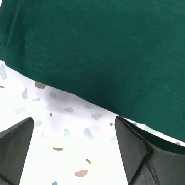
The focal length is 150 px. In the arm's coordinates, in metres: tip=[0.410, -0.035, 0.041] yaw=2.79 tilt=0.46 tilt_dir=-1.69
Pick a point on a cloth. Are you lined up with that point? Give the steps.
Cloth: pixel (111, 46)
Spot straight below the gripper: (77, 106)
Gap right in the picture ≈ 0.032 m
Gap up in the picture ≈ 0.067 m
Picture right, in the arm's axes = (cos(yaw), sin(yaw)) = (cos(2.79), sin(2.79)) = (-0.939, 0.344)
Picture up, in the arm's axes = (-sin(yaw), cos(yaw)) = (-0.344, -0.939)
Move = gap right × picture right + gap up × picture up = 0.032 × (-0.939, 0.344) + 0.067 × (-0.344, -0.939) = (-0.053, -0.052) m
Target = tip + move = (0.410, -0.035) + (-0.053, -0.052) = (0.357, -0.087) m
Distance to move = √((-0.053)² + (-0.052)²) = 0.074 m
Lined up (within 0.02 m)? 0.074 ≥ 0.02, so no
